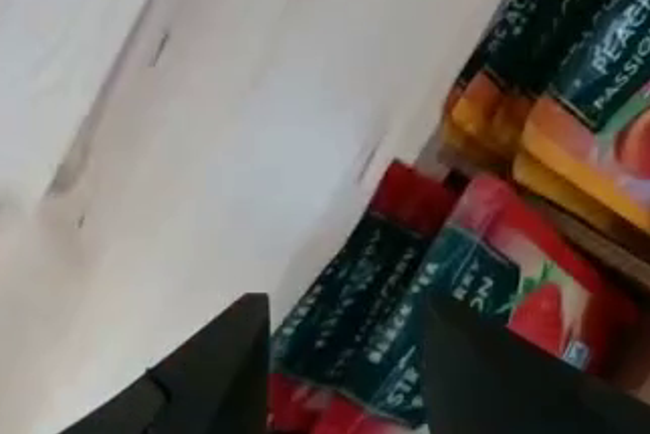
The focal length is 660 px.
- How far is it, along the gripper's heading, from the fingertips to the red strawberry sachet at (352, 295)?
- Estimated 0.03 m.
